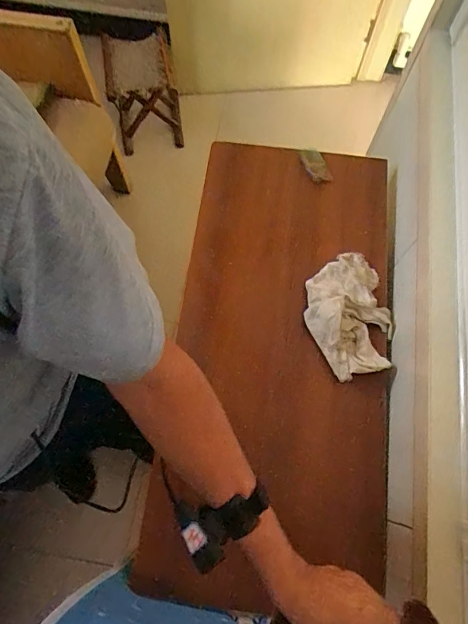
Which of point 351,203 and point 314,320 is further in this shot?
point 351,203

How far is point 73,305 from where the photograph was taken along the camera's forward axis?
0.936 feet

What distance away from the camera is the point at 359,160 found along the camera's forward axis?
35.96 inches

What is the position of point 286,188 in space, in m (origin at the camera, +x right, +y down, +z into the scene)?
(0.114, -0.268, 0.930)

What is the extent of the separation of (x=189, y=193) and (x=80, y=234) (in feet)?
5.30

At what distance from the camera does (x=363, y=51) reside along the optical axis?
1608mm

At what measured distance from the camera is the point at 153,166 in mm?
1808

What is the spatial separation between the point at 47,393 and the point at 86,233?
0.28 meters

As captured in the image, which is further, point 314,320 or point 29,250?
point 314,320

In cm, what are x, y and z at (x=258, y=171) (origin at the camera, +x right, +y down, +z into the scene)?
(5.4, -30.5, 92.5)

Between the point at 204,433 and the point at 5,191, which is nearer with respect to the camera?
the point at 5,191

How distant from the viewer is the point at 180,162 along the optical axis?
5.817ft

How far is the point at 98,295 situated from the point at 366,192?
768 millimetres

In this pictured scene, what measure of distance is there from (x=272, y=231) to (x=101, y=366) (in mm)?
658

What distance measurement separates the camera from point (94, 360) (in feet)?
1.08

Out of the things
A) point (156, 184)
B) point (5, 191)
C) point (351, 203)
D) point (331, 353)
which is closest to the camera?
point (5, 191)

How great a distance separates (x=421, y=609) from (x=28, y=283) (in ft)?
1.54

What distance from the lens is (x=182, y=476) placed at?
1.447ft

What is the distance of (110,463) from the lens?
1.10 meters

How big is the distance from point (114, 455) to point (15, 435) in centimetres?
68.6

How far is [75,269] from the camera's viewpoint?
266 mm

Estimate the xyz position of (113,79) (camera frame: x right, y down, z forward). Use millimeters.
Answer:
(-442, -852, 1564)

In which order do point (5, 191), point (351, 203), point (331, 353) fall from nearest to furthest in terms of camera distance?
point (5, 191) < point (331, 353) < point (351, 203)
